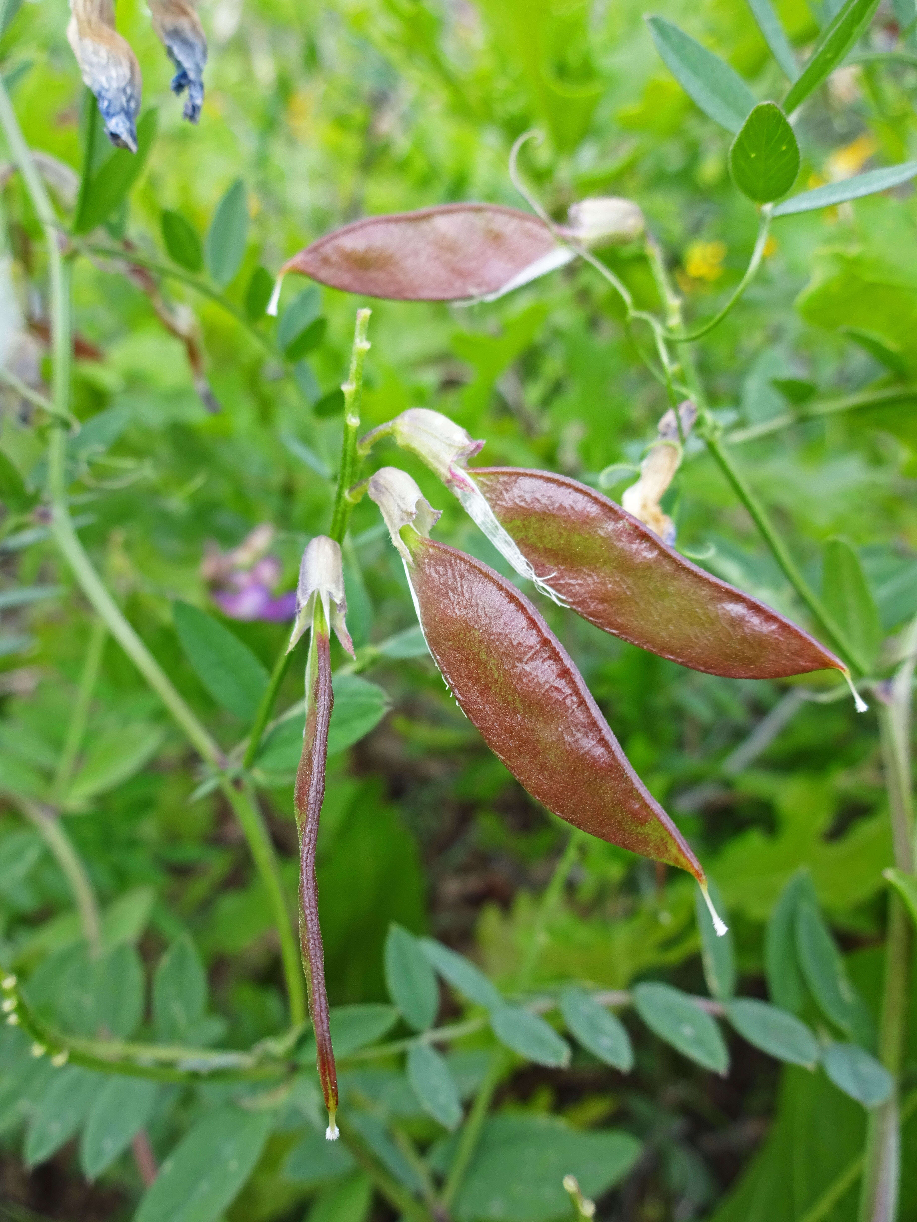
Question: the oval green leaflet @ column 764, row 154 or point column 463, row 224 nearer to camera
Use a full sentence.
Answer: Of the oval green leaflet @ column 764, row 154 and point column 463, row 224, nearest the camera position is the oval green leaflet @ column 764, row 154.

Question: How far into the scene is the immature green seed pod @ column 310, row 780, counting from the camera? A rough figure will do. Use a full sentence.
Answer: The immature green seed pod @ column 310, row 780 sits 95 mm from the camera.

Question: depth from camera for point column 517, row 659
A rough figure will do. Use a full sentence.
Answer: Point column 517, row 659 lies at roughly 97 mm from the camera.

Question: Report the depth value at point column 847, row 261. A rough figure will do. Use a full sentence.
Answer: Looking through the camera, point column 847, row 261 is about 164 mm away.

